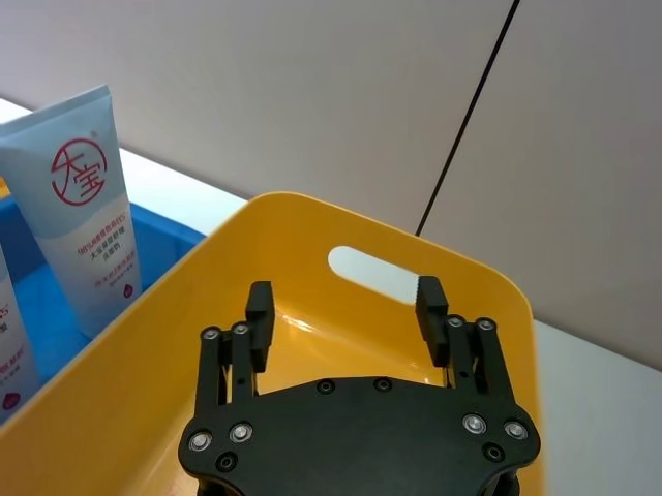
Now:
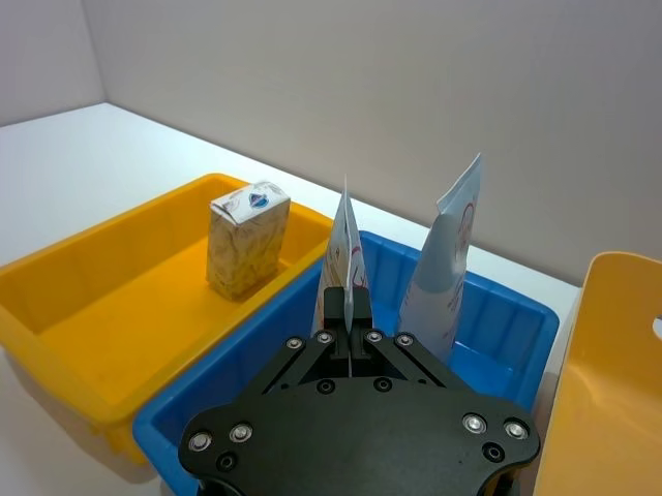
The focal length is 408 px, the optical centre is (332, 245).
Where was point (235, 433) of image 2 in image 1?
on the gripper
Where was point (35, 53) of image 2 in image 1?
out of view
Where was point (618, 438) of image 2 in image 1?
[290, 365]
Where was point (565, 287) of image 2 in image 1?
hidden
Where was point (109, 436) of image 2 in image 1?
out of view
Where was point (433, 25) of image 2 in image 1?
out of view
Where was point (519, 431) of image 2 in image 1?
on the gripper
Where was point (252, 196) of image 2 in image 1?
out of view
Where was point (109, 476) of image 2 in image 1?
out of view
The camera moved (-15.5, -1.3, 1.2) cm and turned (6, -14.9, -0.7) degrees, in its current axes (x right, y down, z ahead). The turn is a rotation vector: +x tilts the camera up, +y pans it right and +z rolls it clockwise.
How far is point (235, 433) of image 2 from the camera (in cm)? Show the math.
In image 1: it moves with the camera, so can't triangulate
Depth by eye ≈ 10.4 cm
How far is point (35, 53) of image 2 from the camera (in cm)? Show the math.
In image 1: out of view, so can't triangulate
Depth by eye ≈ 65.1 cm
